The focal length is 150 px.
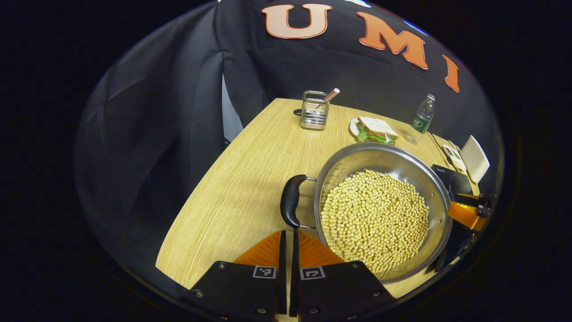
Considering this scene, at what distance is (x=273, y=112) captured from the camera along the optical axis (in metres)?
0.398

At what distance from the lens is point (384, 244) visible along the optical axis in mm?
133

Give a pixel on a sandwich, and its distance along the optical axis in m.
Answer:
(374, 128), 0.307 m

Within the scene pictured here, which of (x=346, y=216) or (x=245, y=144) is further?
(x=245, y=144)

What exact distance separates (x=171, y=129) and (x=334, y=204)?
1.943ft

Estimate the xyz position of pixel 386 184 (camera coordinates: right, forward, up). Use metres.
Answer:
(0.189, 0.213, -0.047)

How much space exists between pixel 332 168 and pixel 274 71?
2.036ft

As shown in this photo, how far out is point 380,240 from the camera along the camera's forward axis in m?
0.141

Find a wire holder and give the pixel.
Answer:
[314, 110]

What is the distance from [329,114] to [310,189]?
0.311 m

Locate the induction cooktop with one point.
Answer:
(451, 180)

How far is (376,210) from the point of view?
18.2 cm

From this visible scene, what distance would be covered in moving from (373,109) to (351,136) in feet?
1.174

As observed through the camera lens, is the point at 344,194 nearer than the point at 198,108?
Yes

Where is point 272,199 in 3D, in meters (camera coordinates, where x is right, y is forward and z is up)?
(-0.019, 0.202, -0.063)

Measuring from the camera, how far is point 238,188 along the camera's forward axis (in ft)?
0.692

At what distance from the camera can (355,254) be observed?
13.2 centimetres

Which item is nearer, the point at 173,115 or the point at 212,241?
the point at 212,241

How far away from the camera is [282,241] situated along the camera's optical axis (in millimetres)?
108

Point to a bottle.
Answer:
(422,117)

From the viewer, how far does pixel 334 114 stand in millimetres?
419

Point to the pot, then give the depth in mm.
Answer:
(384,210), 179 mm
